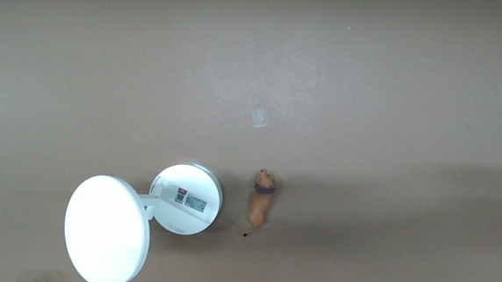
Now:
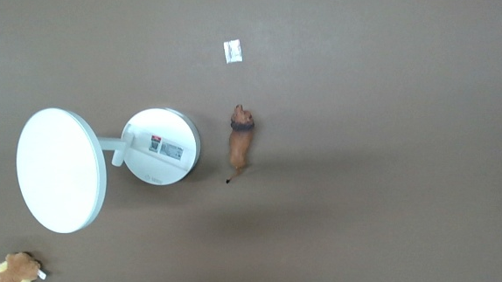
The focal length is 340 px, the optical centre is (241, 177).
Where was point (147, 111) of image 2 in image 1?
[177, 166]
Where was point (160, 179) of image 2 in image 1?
[182, 229]
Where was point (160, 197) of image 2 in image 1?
[180, 244]
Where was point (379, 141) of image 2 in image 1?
[390, 208]
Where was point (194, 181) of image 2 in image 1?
[213, 232]
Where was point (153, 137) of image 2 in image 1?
[180, 189]
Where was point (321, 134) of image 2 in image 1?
[336, 198]
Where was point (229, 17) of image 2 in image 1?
[259, 87]
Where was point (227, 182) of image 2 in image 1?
[245, 235]
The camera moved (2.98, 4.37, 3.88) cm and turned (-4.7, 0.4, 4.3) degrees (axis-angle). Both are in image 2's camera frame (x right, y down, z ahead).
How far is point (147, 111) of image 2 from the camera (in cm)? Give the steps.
In image 1: (177, 166)
Lens distortion: small
Corrected for the turn = (177, 166) rotated by (4.7, -0.4, -4.3) degrees = (172, 143)
Disparity in y = 143 - 111 = 32 px
Pixels from centre = 143 - 177 = -34 px
Depth = (focal length * move down - pixels from centre * move ahead) / disparity = (340 * 4.37 - (-34) * 3.88) / 32 = (1485.8 - (-131.92)) / 32 = 1617.72 / 32 = 50.6 cm
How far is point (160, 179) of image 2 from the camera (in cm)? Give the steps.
In image 1: (182, 229)
Lens distortion: small
Corrected for the turn = (182, 229) rotated by (4.7, -0.4, -4.3) degrees = (183, 205)
Disparity in y = 205 - 179 = 26 px
Pixels from centre = 205 - 177 = 28 px
Depth = (focal length * move down - pixels from centre * move ahead) / disparity = (340 * 4.37 - 28 * 3.88) / 26 = (1485.8 - 108.64) / 26 = 1377.16 / 26 = 53.0 cm
